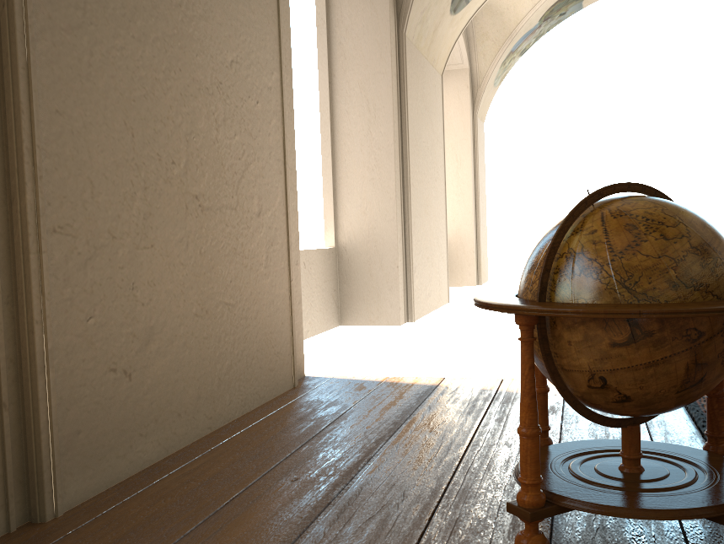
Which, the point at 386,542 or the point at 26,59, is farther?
the point at 26,59

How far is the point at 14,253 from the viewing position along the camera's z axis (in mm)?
3387

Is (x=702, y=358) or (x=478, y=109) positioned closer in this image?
(x=702, y=358)

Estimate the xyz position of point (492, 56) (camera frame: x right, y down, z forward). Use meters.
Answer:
(3.10, -5.10, 17.77)

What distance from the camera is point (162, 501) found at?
12.0ft

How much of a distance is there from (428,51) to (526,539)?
1066 cm

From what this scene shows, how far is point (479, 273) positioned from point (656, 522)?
15.5 meters

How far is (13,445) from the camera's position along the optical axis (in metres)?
3.38

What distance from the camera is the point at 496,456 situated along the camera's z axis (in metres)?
4.20

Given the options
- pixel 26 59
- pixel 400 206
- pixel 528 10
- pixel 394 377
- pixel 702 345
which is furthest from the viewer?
pixel 528 10

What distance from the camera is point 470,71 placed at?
59.4 ft

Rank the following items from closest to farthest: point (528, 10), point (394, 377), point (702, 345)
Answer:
1. point (702, 345)
2. point (394, 377)
3. point (528, 10)

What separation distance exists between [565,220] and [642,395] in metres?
0.72

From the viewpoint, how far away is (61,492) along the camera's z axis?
11.6ft

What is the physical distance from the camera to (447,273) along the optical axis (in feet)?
45.5

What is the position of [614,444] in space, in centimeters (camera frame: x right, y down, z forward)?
(119, 81, 351)

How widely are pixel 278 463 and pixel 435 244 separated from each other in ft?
29.1

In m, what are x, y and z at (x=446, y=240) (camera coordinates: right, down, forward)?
(1.56, -0.58, 13.85)

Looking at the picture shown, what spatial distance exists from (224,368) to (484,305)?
2.68 metres

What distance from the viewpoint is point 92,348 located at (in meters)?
3.80

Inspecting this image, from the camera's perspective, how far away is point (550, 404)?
5.42 metres

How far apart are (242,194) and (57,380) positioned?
2.33 metres

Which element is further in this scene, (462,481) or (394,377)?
(394,377)
